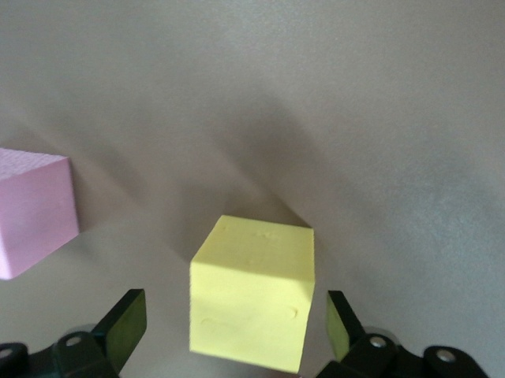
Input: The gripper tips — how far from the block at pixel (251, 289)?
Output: 0.8 in
